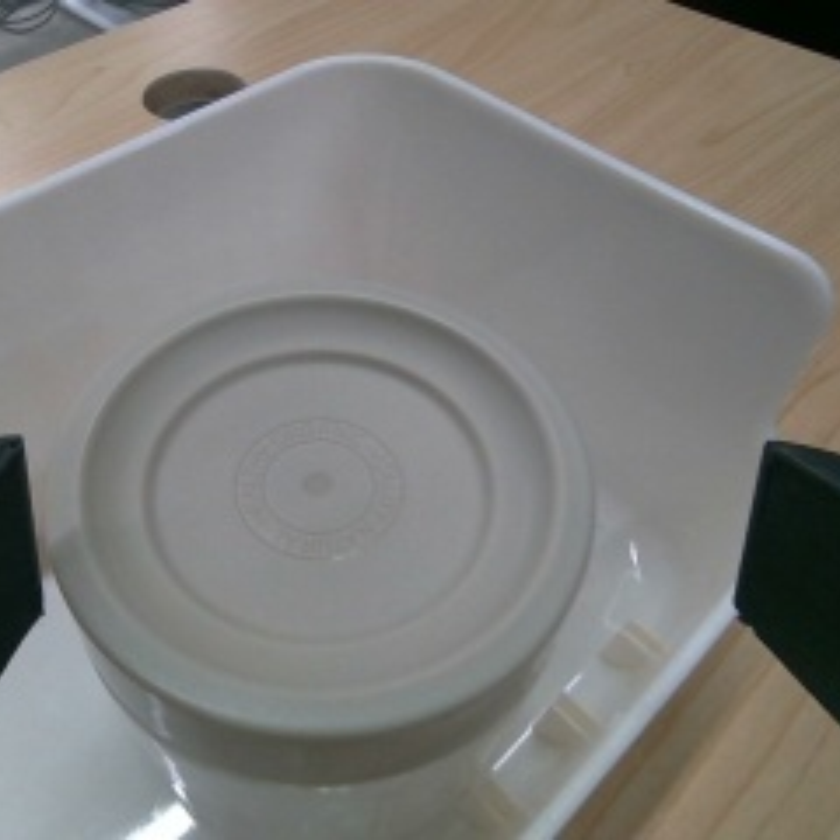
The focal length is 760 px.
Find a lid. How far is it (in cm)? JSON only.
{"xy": [323, 481], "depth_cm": 11.4}
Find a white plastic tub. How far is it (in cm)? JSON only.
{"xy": [362, 173], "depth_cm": 19.9}
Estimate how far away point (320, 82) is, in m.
0.184
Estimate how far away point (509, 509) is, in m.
0.107
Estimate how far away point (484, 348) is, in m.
0.122
